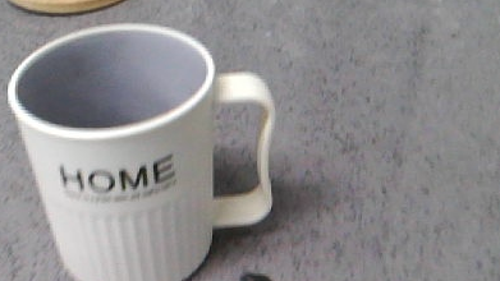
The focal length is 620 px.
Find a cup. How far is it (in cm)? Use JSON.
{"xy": [122, 159], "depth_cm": 21.7}
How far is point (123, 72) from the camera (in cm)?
27.4
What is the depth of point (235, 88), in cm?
24.4
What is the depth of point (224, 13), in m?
0.475
